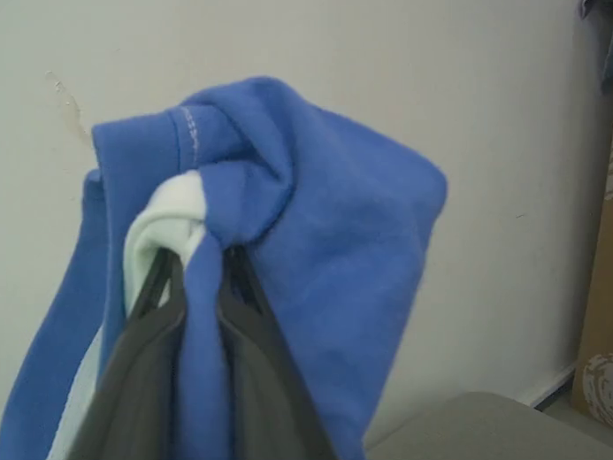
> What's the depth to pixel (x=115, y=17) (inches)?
15.1 in
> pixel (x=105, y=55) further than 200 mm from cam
Yes
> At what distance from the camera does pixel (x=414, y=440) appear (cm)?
72.3 cm
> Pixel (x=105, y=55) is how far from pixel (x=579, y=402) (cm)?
135.4 cm
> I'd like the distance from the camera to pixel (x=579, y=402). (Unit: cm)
124.7 cm
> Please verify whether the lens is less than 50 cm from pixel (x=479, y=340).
No
